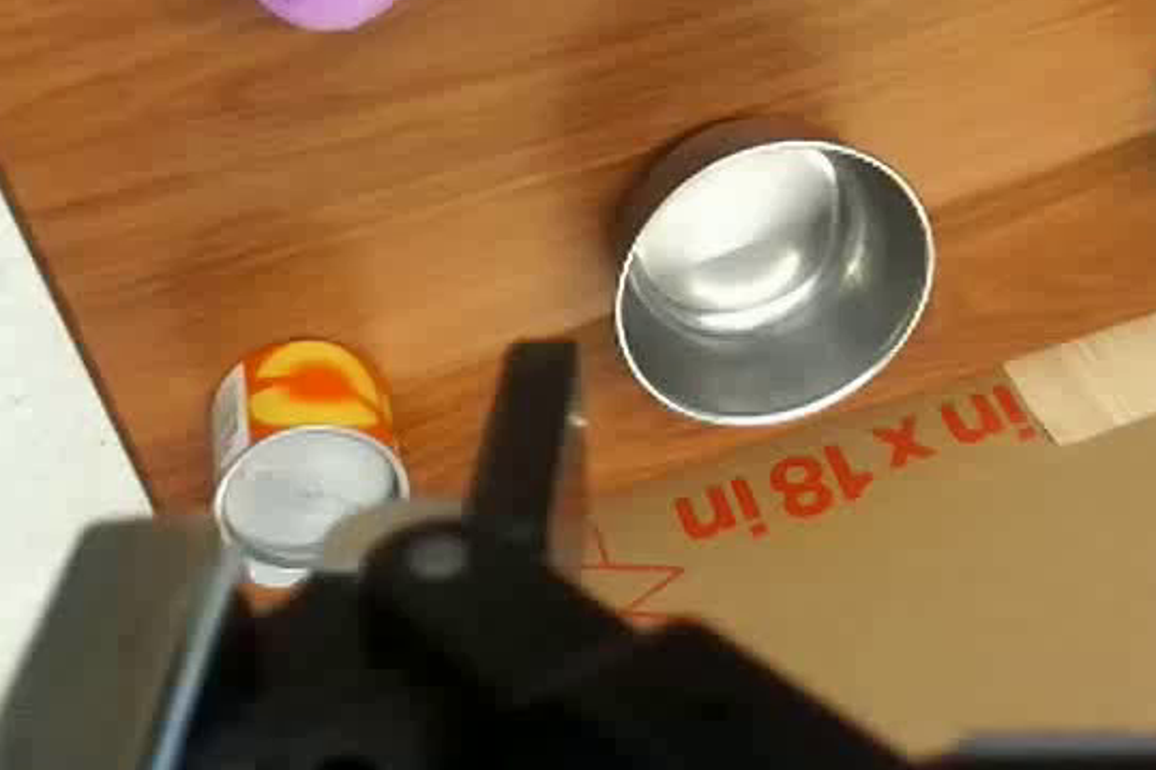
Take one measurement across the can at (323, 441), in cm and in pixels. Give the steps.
Physical span ≈ 6.5 cm
Edges: (215, 496), (390, 409)
Span in pixels = √((390 - 215)² + (496 - 409)²) = 195 px
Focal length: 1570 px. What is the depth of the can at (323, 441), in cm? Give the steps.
Depth = focal length · physical span / span in pixels = 1570 · 6.5 / 195 = 52.3 cm
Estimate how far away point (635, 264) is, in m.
0.59
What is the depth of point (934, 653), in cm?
60.0
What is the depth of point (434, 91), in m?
0.54
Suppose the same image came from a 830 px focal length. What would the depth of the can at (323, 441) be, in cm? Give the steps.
Depth = focal length · physical span / span in pixels = 830 · 6.5 / 195 = 27.7 cm
